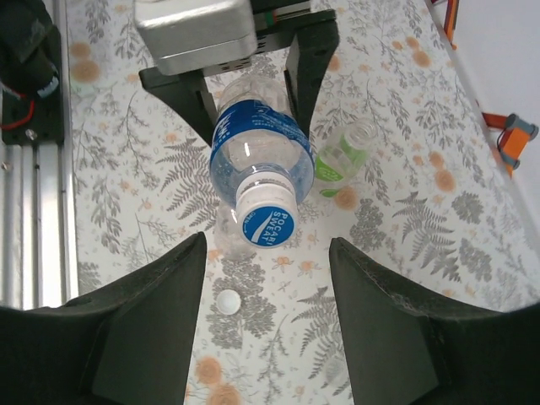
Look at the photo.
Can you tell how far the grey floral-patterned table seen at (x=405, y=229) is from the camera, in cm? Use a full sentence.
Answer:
From the viewpoint of this photo, the grey floral-patterned table seen at (x=405, y=229) is 52 cm away.
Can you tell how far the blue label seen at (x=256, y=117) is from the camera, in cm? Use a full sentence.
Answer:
From the viewpoint of this photo, the blue label seen at (x=256, y=117) is 19 cm away.
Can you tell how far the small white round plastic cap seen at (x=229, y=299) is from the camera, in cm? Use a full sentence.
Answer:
From the viewpoint of this photo, the small white round plastic cap seen at (x=229, y=299) is 42 cm away.
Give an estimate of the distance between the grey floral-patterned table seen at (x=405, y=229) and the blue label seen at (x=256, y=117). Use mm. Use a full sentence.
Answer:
The grey floral-patterned table seen at (x=405, y=229) and the blue label seen at (x=256, y=117) are 411 mm apart.
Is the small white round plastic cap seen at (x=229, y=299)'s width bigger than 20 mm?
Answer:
yes
